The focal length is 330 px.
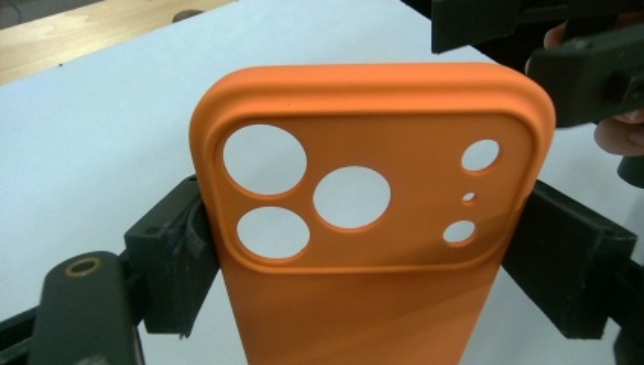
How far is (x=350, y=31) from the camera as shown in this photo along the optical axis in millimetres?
403

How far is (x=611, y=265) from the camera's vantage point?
5.7cm

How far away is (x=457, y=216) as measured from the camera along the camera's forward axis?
7.2cm

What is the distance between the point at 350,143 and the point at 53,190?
0.263 meters

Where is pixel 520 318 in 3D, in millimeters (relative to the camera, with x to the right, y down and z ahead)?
(152, 104, 251)

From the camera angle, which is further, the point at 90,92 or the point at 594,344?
the point at 90,92

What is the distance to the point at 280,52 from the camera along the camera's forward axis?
0.357m

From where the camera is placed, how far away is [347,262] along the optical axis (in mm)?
80

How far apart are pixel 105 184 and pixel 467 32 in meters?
0.256

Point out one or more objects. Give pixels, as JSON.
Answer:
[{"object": "orange phone case", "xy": [365, 228]}]

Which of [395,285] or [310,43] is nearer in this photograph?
[395,285]

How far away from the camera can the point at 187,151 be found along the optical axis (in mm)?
272

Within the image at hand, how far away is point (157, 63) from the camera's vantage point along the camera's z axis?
0.317 metres

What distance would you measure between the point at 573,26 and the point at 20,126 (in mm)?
368

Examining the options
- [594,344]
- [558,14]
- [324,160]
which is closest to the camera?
[324,160]

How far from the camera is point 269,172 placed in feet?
0.906

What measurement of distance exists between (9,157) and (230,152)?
0.157 meters

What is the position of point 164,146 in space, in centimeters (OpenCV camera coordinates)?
(-12.9, -3.0, 27.0)
